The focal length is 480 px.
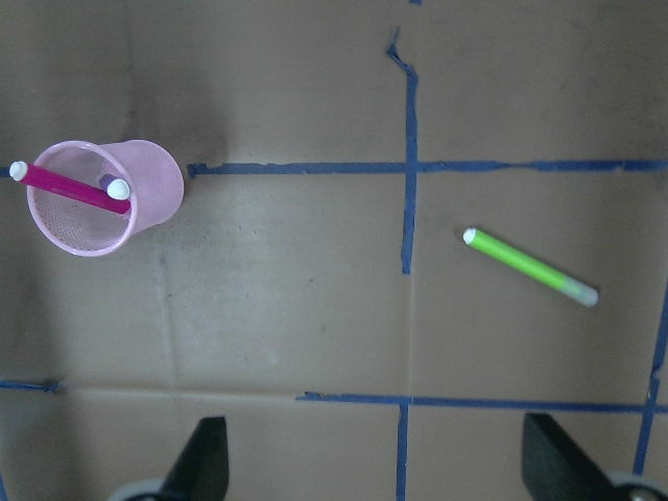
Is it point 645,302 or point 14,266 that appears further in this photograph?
point 14,266

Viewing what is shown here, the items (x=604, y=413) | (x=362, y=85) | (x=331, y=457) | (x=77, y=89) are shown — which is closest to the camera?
(x=362, y=85)

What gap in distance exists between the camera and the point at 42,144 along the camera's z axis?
1.524 feet

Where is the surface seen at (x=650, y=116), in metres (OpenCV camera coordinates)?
(0.259, -0.110, 0.400)

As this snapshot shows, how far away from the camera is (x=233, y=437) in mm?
529

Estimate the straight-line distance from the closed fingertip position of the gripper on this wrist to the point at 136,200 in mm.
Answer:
281

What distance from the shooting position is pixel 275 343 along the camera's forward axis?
493 millimetres

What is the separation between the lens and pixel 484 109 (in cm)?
41.3

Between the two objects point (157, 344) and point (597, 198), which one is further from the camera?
point (157, 344)

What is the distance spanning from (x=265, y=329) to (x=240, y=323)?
0.026 m

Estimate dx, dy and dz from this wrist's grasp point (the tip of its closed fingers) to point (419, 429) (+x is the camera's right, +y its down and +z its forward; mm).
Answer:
(72, 129, 342)

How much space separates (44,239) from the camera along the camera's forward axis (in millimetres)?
491

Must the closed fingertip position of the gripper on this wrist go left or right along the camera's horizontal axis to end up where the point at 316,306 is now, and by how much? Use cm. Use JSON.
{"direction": "left", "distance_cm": 3.4}

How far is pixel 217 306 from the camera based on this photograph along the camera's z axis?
48.9 centimetres

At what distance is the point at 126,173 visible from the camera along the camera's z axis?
14.28 inches

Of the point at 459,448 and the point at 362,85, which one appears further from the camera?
the point at 459,448

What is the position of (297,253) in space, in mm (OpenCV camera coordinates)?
(-40, 5, 465)

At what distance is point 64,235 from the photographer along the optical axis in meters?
0.389

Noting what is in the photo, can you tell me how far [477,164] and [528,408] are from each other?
0.251 m

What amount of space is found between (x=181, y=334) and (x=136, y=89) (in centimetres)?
24.4

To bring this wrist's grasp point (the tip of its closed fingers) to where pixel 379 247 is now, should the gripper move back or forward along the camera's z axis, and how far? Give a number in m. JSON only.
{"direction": "forward", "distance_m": 0.296}

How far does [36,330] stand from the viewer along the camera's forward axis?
1.708 ft

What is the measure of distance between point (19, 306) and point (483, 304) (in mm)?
484

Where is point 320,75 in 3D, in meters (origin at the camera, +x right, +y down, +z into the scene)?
(-0.016, -0.150, 0.420)

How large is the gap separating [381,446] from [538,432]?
0.410m

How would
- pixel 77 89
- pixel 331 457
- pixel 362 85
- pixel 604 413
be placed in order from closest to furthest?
1. pixel 362 85
2. pixel 77 89
3. pixel 604 413
4. pixel 331 457

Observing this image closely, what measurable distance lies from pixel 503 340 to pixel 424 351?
77 millimetres
